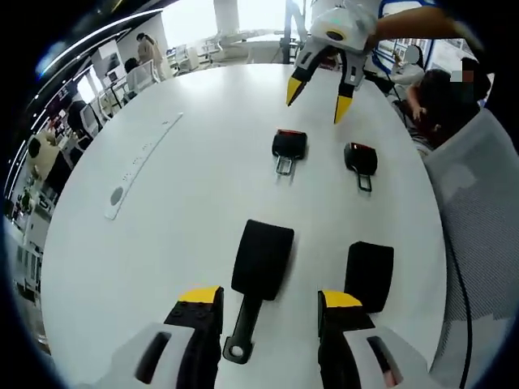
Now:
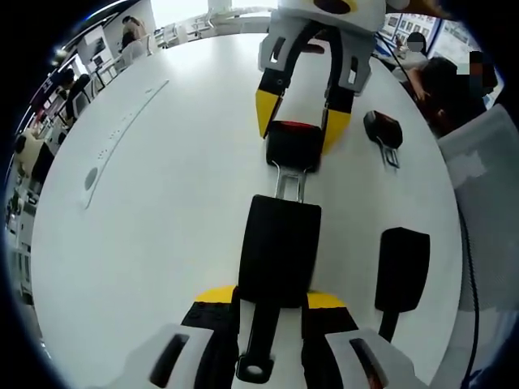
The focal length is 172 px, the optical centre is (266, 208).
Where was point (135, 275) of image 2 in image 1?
[156, 270]
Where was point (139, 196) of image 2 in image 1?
[164, 211]
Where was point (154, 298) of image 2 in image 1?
[170, 288]
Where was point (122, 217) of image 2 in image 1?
[149, 226]
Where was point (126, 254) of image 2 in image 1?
[151, 254]
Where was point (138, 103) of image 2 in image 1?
[159, 131]
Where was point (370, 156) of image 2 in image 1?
[348, 182]
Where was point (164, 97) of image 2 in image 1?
[182, 129]
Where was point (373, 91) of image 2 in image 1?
[362, 121]
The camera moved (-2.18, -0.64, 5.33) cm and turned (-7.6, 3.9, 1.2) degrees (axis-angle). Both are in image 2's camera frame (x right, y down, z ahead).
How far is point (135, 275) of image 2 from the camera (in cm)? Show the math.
Same point in image 1: (156, 270)
Lens distortion: too large to triangulate
Estimated depth ≈ 12.0 cm
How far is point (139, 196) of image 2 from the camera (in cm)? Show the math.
Same point in image 1: (164, 211)
Lens distortion: too large to triangulate
Estimated depth ≈ 14.9 cm
